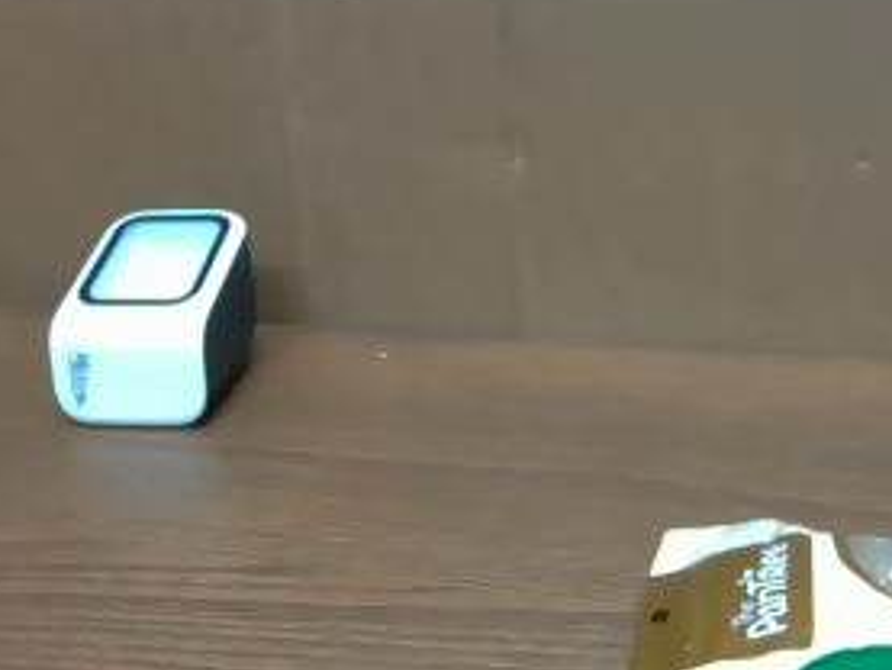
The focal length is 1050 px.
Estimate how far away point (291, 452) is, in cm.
53.7
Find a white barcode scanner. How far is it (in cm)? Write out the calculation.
Location: (149, 339)
Edge pixels: (56, 317), (256, 317)
Span in the image = 256 - 56 = 200 px
Real span ~ 11.3 cm
Distance from the camera = focal length * real span / span in the image = 1050 * 11.3 / 200 = 59.3 cm
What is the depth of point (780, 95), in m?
0.553
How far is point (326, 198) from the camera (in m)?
0.659
